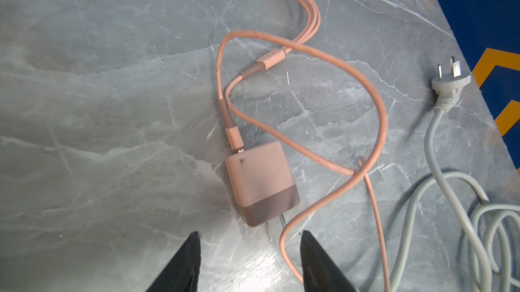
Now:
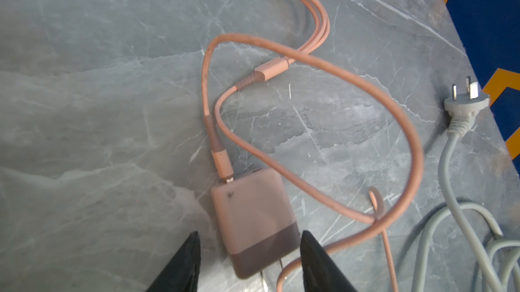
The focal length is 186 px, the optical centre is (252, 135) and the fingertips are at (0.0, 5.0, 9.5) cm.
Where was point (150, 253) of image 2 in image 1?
[179, 212]
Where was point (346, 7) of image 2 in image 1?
[337, 0]
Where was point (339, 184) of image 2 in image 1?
[334, 156]
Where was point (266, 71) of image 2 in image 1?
[266, 61]
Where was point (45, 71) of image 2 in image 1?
[89, 70]
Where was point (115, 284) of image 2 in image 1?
[154, 235]
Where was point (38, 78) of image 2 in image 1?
[85, 76]
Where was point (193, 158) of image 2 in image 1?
[209, 137]
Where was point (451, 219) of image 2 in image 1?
[437, 186]
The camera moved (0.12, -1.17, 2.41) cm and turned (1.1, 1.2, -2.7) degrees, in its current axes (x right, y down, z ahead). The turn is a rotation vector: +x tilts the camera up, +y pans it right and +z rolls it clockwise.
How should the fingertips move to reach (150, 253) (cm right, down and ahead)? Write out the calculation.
Match in image 1: (179, 212)
Lens distortion: small
With the camera's turn undone = (179, 212) rotated by (-1.1, -1.2, 2.7) degrees = (170, 213)
Shift in y = 213 - 253 = -40 px
Pixels from centre = 213 - 135 = 78 px
Depth = (focal length · move down - pixels from centre · move ahead) / shift = (186 · (-1.17) - 78 · 2.41) / (-40) = (-217.62 - 187.98) / (-40) = -405.6 / (-40) = 10.1 cm
Right of the camera ≈ -5.5 cm
Down from the camera ≈ 5.9 cm
Offset = (right, down, depth) - fingertips = (-5.5, 5.9, 10.1) - (0.0, 5.0, 9.5) = (-5.5, 0.9, 0.6) cm
Is that point where the fingertips would close? no
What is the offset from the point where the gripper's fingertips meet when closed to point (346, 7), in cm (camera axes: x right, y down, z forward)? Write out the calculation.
Match in image 1: (337, 0)
Lens distortion: small
With the camera's turn undone = (337, 0) rotated by (-1.1, -1.2, 2.7) degrees = (337, 11)
Shift in x = 337 - 346 = -9 px, too small to triangulate
Depth by eye ≈ 18.6 cm
Right of the camera ≈ 9.4 cm
Down from the camera ≈ -12.0 cm
Offset = (right, down, depth) - fingertips = (9.4, -12.0, 18.6) - (0.0, 5.0, 9.5) = (9.4, -17.0, 9.1) cm
Is that point where the fingertips would close? no
